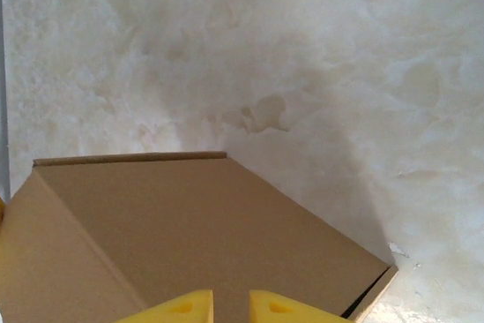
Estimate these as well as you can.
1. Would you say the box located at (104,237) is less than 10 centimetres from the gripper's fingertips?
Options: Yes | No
Yes
